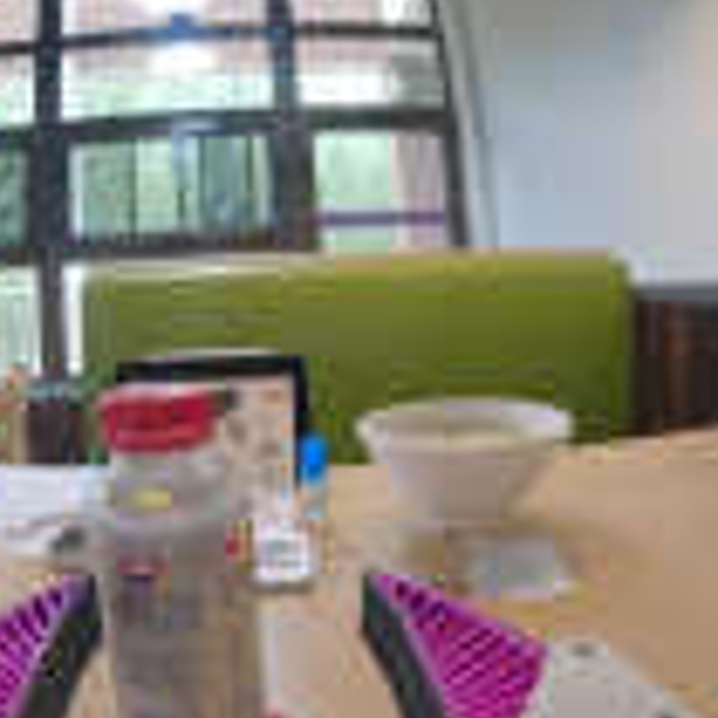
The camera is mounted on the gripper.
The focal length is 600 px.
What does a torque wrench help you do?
It helps you tighten a bolt or nut to a set torque.
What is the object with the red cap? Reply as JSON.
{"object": "bottle"}
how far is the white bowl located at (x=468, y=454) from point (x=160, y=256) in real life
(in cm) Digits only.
260
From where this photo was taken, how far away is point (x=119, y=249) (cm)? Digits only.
268
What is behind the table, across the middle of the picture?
A green padded bench back.
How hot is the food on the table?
Can't tell from a photo.
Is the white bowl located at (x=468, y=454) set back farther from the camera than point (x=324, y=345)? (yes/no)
no
